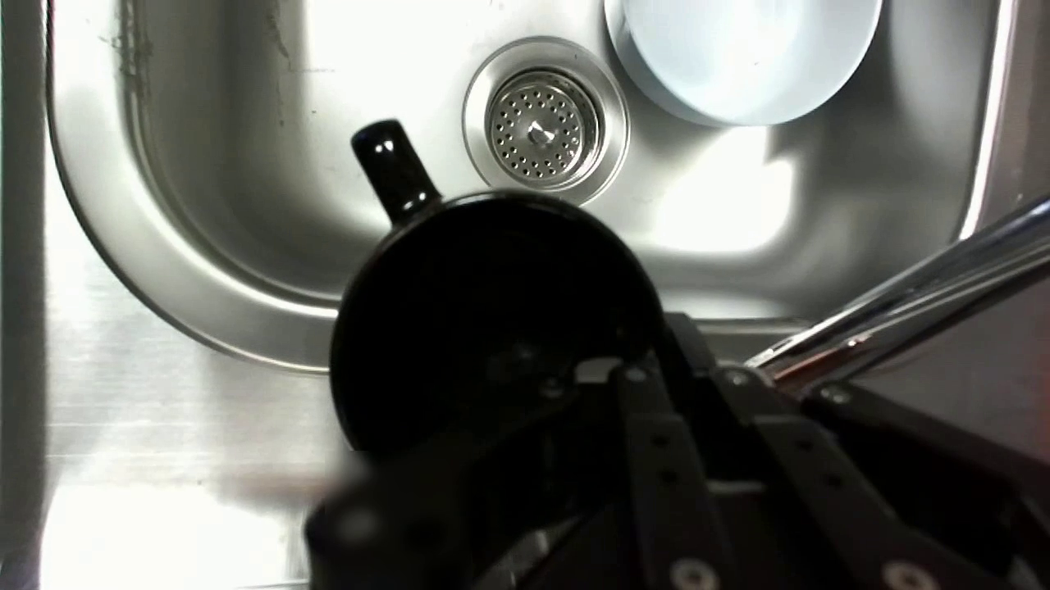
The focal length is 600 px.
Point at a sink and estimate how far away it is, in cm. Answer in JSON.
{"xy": [164, 274], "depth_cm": 23.8}
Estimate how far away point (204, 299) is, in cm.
24.1
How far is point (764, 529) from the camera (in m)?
0.09
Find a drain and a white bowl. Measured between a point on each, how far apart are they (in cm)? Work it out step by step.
Drain: pixel (542, 131), depth ≈ 43.7 cm
White bowl: pixel (741, 61), depth ≈ 44.9 cm
Difference in the image plane ≈ 15.9 cm
Depth difference = 44.9 − 43.7 = 1.2 cm
Total distance = √(difference in the image plane² + depth difference²) = √(15.9² + 1.2²) = 15.9 cm
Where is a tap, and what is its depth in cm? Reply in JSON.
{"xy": [910, 295], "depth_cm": 27.4}
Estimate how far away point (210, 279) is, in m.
0.24
